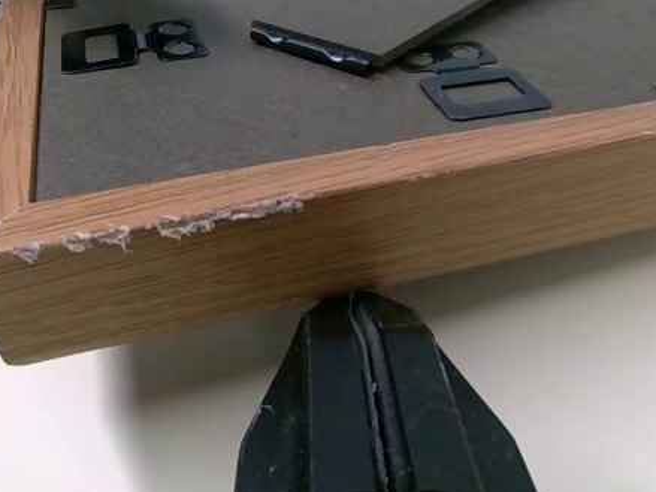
* **pixel (217, 237) distance to camera:** 7.6 centimetres
* **depth order pixel (471, 162) vs pixel (35, 87) - farther:** Pixel (35, 87)
* **range to pixel (616, 434):** 9.7 centimetres
